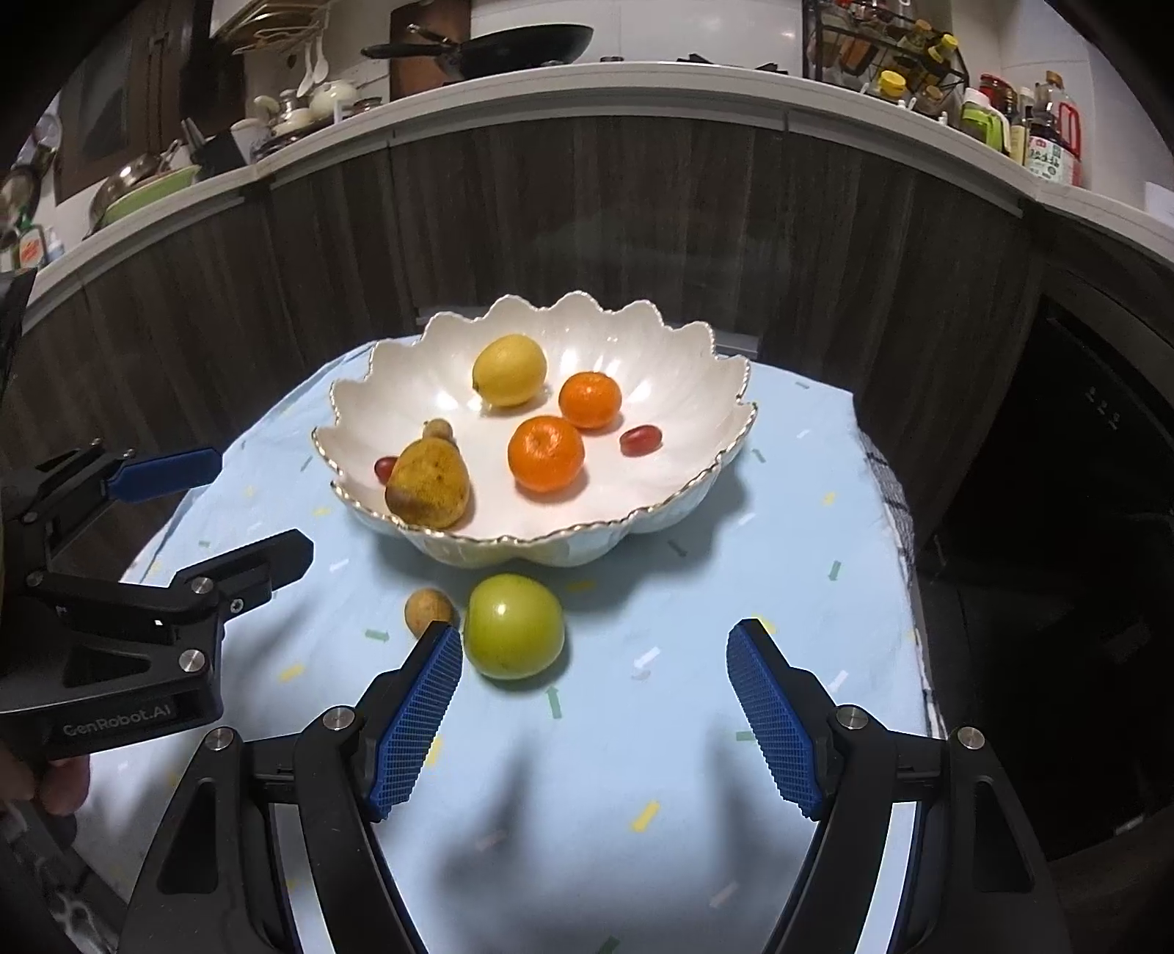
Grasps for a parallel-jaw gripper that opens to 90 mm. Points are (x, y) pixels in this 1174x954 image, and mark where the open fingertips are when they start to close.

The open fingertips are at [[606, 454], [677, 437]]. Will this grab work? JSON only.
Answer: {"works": false, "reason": "blocked"}

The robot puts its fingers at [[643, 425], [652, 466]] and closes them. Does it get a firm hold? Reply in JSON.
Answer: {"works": true}

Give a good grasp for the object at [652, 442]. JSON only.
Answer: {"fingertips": [[628, 473], [649, 420]]}

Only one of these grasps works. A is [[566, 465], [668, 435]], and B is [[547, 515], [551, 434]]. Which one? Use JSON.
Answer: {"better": "B", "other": "finger_hits_object"}

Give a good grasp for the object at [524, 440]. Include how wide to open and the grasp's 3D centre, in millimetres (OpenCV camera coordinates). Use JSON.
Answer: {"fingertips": [[481, 495], [608, 446]], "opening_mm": 89, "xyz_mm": [-29, -23, 282]}

